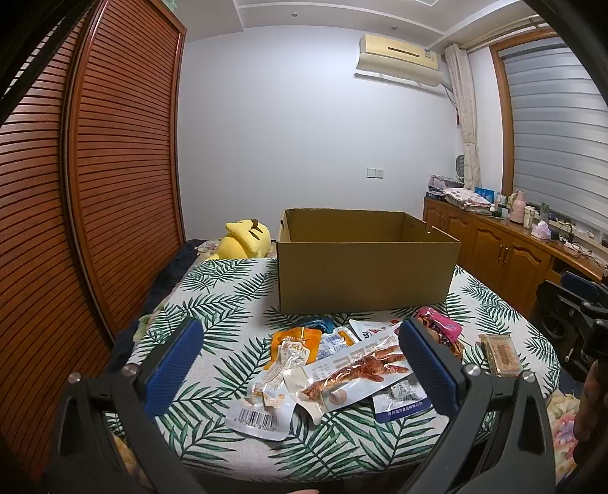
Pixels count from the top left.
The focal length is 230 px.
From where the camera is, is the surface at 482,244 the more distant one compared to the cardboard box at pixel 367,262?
yes
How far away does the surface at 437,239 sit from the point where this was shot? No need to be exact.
roughly 403 millimeters
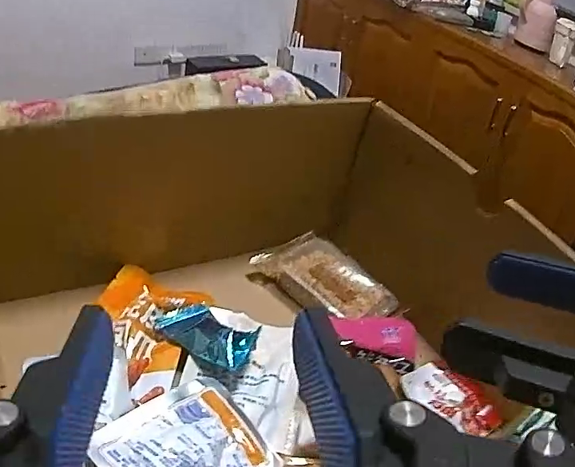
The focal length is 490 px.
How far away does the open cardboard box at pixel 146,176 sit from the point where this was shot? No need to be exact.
roughly 289 millimeters
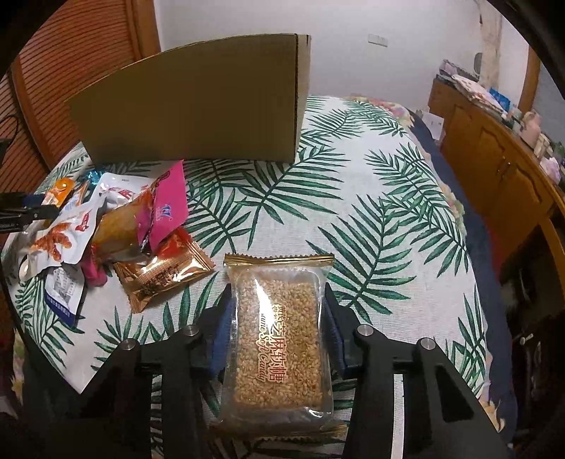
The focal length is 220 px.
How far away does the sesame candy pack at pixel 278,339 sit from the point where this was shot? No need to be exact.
roughly 90 millimeters
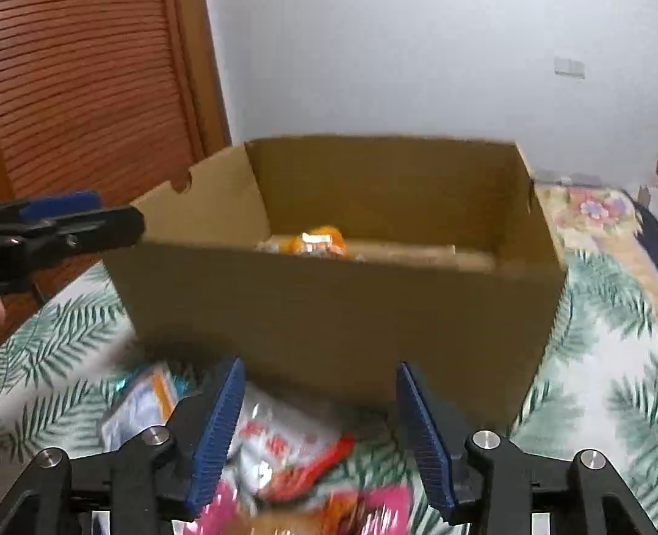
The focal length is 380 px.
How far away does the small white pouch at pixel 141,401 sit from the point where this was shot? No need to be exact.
roughly 231 millimeters
